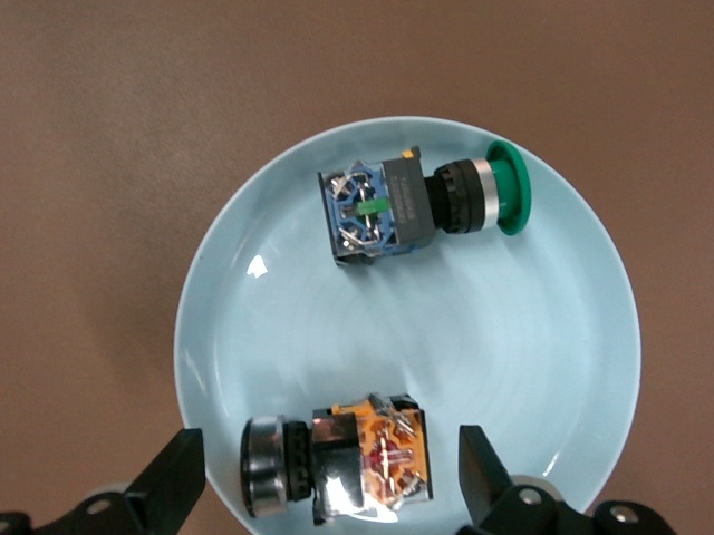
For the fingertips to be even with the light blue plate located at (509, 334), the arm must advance 0.026 metres.
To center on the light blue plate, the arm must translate right.
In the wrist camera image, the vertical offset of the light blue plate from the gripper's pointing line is 0.033 metres up.
